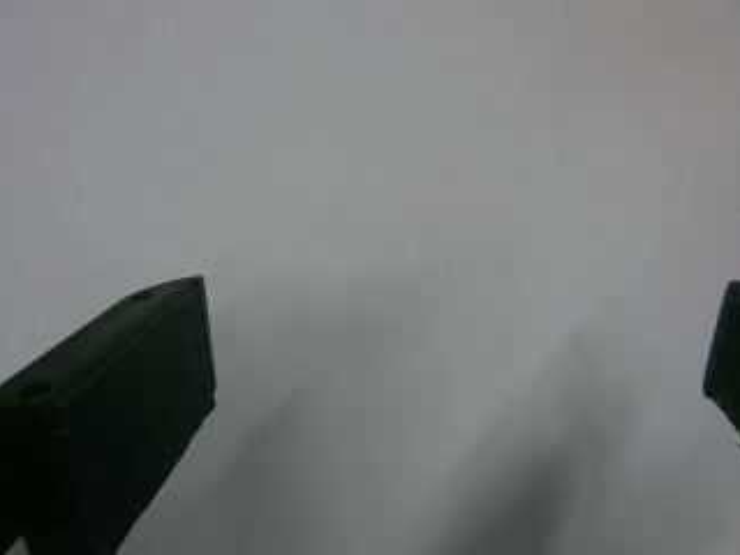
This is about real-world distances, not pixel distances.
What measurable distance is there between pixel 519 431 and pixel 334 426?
0.149ft

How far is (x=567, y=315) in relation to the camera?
0.142 metres

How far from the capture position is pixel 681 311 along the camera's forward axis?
147 millimetres

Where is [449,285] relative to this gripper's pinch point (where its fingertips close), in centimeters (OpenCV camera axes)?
(0.4, -0.5, 3.2)

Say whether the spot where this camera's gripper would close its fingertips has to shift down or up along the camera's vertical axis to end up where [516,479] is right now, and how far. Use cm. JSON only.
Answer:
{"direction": "down", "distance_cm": 4.0}

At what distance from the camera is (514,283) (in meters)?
0.147

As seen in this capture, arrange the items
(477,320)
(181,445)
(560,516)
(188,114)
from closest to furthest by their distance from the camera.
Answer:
(181,445) < (560,516) < (477,320) < (188,114)

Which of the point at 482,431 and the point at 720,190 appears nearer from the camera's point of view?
the point at 482,431

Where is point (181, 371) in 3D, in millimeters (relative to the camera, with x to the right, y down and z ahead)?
(-29, 15, 81)

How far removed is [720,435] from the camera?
12.5 centimetres

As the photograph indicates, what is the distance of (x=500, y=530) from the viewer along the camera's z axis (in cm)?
10.8

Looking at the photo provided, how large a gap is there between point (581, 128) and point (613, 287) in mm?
77

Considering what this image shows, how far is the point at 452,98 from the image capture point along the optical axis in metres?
0.195

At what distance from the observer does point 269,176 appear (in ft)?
0.530

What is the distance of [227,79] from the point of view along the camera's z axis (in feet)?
0.613

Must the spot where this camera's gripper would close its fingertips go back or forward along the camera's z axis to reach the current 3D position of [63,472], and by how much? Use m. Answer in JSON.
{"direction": "back", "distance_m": 0.054}

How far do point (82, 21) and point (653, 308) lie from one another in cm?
22.7

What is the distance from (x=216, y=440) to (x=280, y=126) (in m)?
0.107

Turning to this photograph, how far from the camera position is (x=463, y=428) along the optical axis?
0.121 m

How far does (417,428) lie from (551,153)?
118 mm

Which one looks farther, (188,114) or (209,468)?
(188,114)

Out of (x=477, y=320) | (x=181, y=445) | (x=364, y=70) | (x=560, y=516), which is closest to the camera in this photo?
(x=181, y=445)

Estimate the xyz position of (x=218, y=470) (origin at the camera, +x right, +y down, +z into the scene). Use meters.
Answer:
(-0.032, 0.042, 0.111)

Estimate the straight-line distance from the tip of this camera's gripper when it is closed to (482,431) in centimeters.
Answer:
3.2

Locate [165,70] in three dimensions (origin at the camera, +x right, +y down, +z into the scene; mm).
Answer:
(-73, -74, 186)

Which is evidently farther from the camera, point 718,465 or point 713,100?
point 713,100

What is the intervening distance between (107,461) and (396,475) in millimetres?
66
